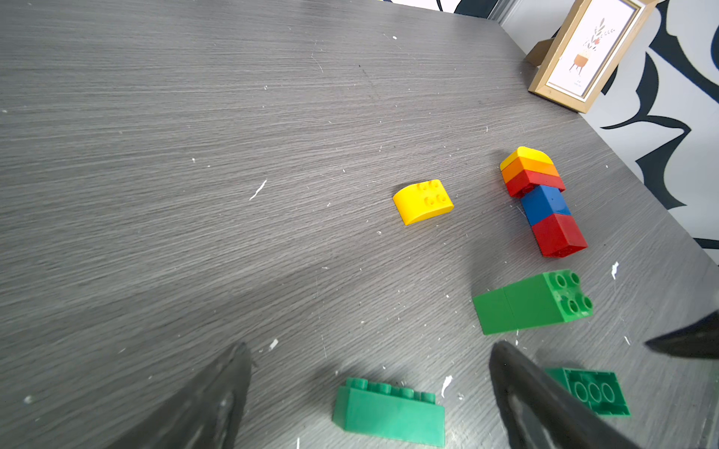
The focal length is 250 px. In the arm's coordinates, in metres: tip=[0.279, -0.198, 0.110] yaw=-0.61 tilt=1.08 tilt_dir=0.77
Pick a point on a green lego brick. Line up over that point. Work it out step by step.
Green lego brick: at (383, 410)
Where the gripper would land: (320, 372)
Error right in the image ~ 0.033 m
Error up in the image ~ -0.019 m
Image right, in the arm's axes = (cos(yaw), sin(yaw)) = (cos(-0.61), sin(-0.61)) = (0.820, -0.573)
Image up, in the arm's axes = (-sin(yaw), cos(yaw)) = (0.573, 0.820)
Move = error right * image right + error up * image up = 0.033 * (0.820, -0.573) + (-0.019) * (0.573, 0.820) = (0.016, -0.034) m
New position = tip + move = (0.279, -0.198) + (0.016, -0.034) = (0.295, -0.232) m
Length of the move = sqrt(0.016**2 + (-0.034)**2) = 0.038 m
Lined up already (within 0.02 m)? 0.038 >= 0.02, so no
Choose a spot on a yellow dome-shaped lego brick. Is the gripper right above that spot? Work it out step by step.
Yellow dome-shaped lego brick: at (423, 201)
Where the gripper would land: (320, 372)
Error right in the image ~ 0.084 m
Error up in the image ~ 0.137 m
Image right, in the arm's axes = (cos(yaw), sin(yaw)) = (cos(-0.61), sin(-0.61)) = (0.820, -0.573)
Image up, in the arm's axes = (-sin(yaw), cos(yaw)) = (0.573, 0.820)
Move = error right * image right + error up * image up = 0.084 * (0.820, -0.573) + 0.137 * (0.573, 0.820) = (0.147, 0.064) m
New position = tip + move = (0.279, -0.198) + (0.147, 0.064) = (0.426, -0.134) m
Length of the move = sqrt(0.147**2 + 0.064**2) = 0.160 m
Lined up (within 0.02 m)? 0.160 >= 0.02, so no
